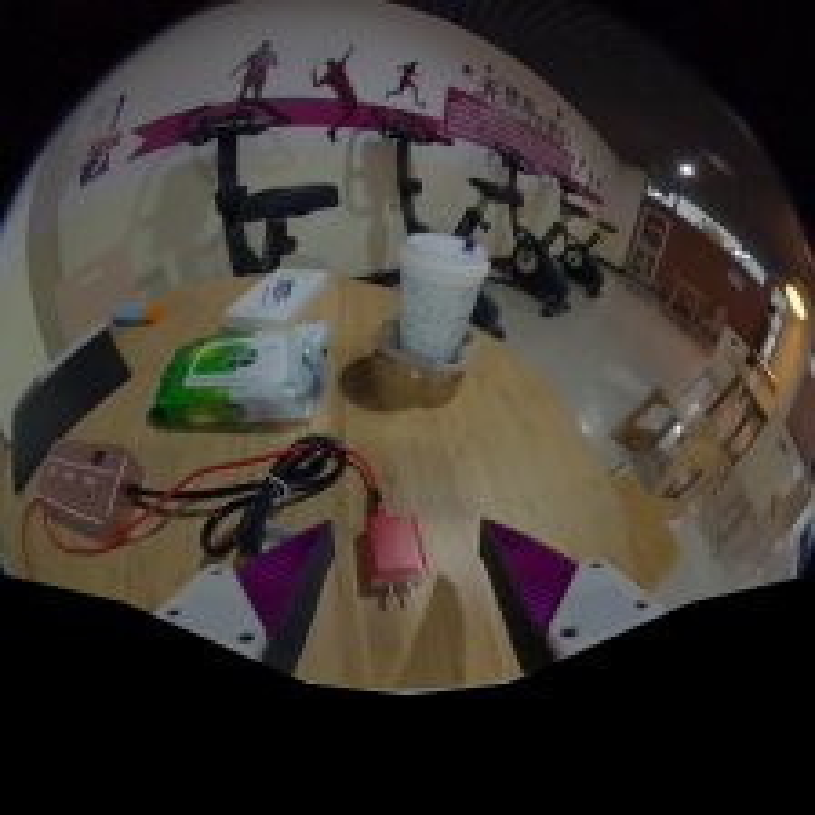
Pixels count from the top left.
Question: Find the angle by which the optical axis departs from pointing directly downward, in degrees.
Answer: 46

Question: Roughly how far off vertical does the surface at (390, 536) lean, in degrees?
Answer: 86

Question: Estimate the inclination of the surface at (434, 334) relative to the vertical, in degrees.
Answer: 3

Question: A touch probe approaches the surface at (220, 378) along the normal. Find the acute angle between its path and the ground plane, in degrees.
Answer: 84

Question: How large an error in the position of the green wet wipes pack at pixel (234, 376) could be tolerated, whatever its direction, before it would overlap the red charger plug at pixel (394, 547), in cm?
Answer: 11.7

